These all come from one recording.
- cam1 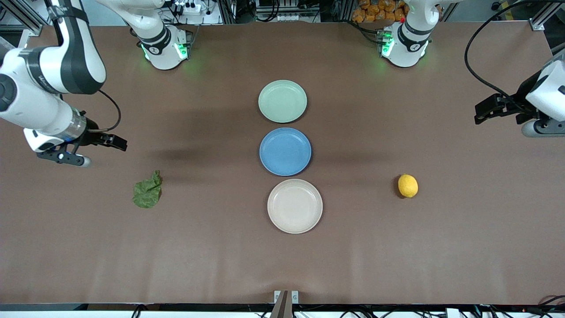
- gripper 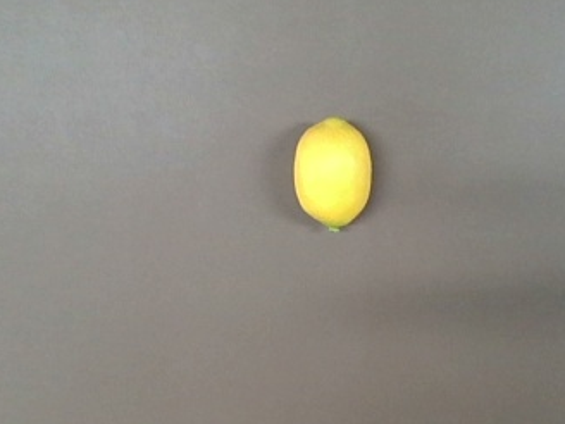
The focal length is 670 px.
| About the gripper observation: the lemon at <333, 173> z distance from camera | 522 millimeters |
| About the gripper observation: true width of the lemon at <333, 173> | 63 millimeters |
